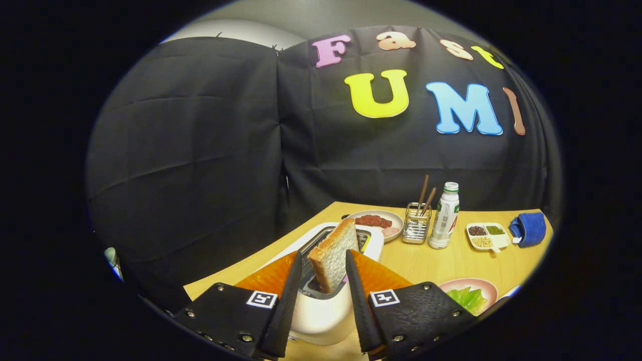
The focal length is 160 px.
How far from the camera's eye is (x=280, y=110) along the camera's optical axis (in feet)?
3.13

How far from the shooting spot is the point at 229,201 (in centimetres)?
71.0

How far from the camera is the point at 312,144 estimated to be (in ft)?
2.97

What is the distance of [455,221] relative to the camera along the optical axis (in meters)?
0.32

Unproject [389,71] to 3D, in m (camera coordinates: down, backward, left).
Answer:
(-0.701, -0.607, -0.340)

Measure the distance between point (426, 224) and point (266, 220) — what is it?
2.680ft

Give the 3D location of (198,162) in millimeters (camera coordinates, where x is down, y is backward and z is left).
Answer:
(-127, -567, 565)

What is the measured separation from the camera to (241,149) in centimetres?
75.1

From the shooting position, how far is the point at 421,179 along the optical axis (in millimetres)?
676

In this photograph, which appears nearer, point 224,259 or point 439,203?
point 439,203

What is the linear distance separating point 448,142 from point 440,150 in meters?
0.06

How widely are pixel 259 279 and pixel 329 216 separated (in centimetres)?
62.5

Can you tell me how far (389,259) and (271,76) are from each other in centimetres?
127.9

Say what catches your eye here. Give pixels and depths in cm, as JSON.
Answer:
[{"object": "pale wooden table", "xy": [426, 260], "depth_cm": 32.8}]

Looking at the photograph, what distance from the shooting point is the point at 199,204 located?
1.897ft

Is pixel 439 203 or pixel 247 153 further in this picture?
pixel 247 153

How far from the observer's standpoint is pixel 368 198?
0.82 meters

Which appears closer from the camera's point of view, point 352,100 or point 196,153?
point 196,153
